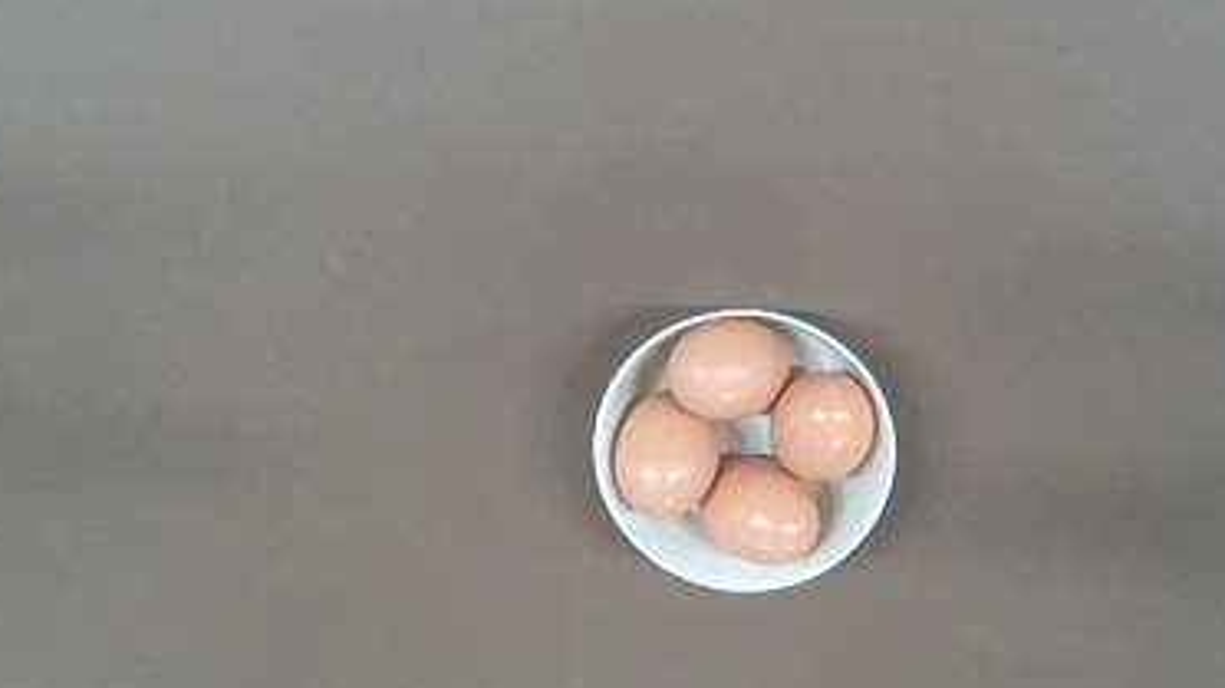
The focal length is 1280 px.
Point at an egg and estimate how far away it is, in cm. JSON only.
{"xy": [824, 423], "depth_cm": 49.8}
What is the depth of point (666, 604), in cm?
58.0
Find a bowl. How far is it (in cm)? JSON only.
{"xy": [676, 544], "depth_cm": 52.5}
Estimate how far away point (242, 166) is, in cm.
53.0
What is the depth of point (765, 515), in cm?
50.8
